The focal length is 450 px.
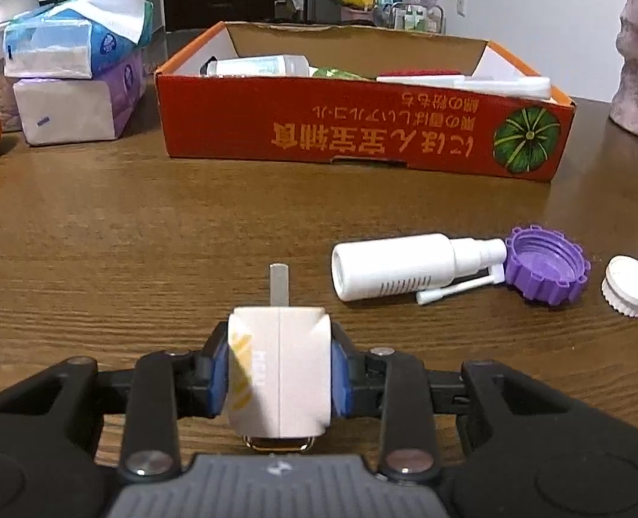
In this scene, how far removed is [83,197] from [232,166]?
11.6 cm

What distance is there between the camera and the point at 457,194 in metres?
0.32

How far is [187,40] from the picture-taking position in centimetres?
367.9

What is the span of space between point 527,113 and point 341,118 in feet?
0.47

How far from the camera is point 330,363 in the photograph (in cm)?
13.2

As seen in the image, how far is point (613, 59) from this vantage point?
790 millimetres

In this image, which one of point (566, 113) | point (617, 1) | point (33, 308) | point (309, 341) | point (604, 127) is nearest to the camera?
point (309, 341)

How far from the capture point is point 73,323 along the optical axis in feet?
0.66

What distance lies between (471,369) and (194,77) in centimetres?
27.6

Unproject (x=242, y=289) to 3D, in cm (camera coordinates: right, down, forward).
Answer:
(-4.0, 1.6, 23.1)

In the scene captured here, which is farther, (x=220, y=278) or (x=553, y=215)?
(x=553, y=215)

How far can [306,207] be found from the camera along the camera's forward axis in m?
0.29

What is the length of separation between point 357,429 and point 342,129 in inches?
8.63

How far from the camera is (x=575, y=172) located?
0.36m

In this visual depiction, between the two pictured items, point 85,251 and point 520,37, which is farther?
point 520,37

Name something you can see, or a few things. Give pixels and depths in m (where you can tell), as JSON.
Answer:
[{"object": "purple ribbed cap", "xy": [545, 265]}, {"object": "open red cardboard box", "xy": [361, 128], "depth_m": 0.316}, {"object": "brown wooden table", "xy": [104, 242], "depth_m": 0.254}, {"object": "white spray bottle", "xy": [408, 265], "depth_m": 0.216}, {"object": "white plug adapter", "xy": [281, 373], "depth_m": 0.130}]

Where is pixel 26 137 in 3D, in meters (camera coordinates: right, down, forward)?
(-0.276, -0.111, 0.345)

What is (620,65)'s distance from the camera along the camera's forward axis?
0.77m
